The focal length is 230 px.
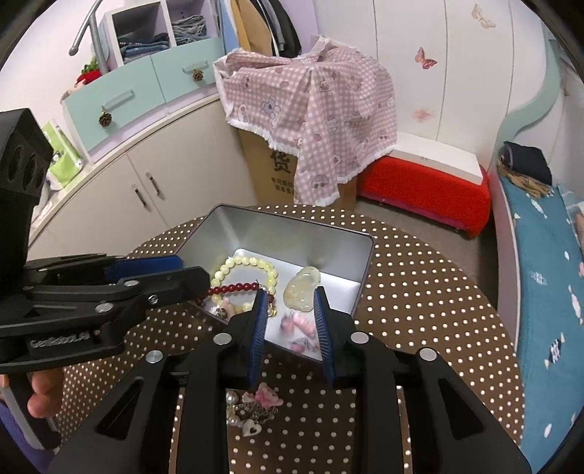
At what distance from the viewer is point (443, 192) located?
3.047 feet

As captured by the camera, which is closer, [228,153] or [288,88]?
[288,88]

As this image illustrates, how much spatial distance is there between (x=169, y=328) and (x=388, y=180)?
1.183 m

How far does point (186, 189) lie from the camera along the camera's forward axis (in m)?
0.847

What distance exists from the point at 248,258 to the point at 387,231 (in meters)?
0.156

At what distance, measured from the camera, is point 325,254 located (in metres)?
0.190

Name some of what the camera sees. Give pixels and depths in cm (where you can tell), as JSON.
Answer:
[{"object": "red bracelet", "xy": [233, 288]}, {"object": "pendant", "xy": [300, 288], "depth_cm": 20.0}]

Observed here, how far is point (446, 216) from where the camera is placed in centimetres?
100.4

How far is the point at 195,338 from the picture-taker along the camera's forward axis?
0.188 m

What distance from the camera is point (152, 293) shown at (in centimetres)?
9.2

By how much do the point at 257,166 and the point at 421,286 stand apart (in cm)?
98.9

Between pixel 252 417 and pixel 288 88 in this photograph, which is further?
pixel 288 88

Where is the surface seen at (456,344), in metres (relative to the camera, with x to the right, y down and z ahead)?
(0.147, 0.089, 0.141)

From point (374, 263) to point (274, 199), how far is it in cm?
98.4

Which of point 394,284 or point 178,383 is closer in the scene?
point 178,383

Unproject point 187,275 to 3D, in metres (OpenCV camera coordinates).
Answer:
(-0.056, 0.018, 0.115)

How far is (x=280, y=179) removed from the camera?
101.4 cm

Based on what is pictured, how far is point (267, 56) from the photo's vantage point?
0.756 m
